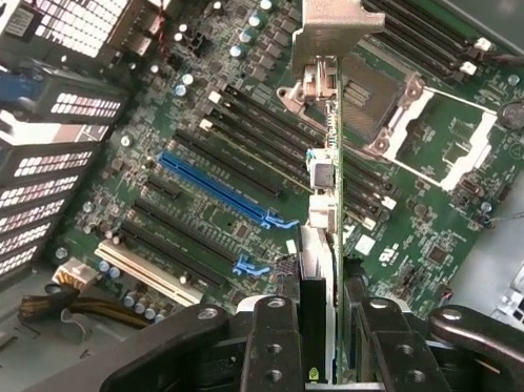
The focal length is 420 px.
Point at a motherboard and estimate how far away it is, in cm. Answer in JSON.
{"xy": [193, 203], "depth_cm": 31.8}
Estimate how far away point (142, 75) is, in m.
0.311
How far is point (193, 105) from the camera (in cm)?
31.4
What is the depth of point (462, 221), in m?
0.325
